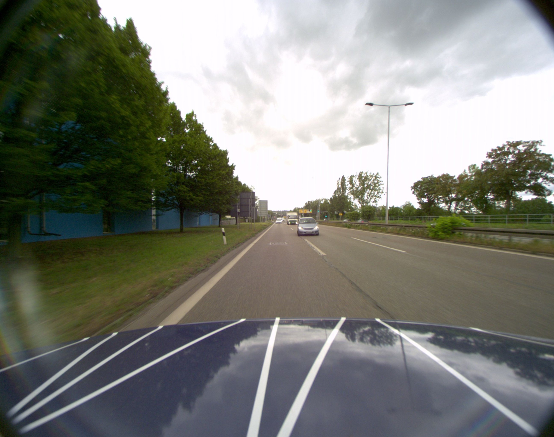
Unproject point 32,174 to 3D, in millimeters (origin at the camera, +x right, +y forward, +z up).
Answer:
(-6259, 4964, 1176)

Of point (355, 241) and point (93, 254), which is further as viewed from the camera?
point (355, 241)

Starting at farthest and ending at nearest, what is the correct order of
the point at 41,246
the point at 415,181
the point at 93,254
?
the point at 415,181 → the point at 41,246 → the point at 93,254

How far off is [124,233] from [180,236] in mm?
7137

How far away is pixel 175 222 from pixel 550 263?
3215 cm

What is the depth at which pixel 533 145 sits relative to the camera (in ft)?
81.6

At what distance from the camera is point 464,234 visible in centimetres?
1006

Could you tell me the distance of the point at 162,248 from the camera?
34.2ft

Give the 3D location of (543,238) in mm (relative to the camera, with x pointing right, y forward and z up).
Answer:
(9562, 7006, -656)

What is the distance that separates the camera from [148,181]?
308 inches

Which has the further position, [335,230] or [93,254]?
[335,230]

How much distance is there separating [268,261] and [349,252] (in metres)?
3.78

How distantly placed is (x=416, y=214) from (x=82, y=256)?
200ft

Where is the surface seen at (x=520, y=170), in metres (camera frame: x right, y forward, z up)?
(31.21, 25.02, 6.50)

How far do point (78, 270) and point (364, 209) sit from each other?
62237 mm

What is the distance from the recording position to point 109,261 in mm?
7306

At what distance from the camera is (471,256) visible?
284 inches

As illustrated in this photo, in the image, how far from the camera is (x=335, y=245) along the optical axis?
435 inches

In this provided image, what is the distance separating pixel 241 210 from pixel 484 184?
3454 centimetres

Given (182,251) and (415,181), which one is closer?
(182,251)

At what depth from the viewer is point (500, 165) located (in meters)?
26.8

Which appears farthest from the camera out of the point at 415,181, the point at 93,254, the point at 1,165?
the point at 415,181

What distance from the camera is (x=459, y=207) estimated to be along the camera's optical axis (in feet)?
136
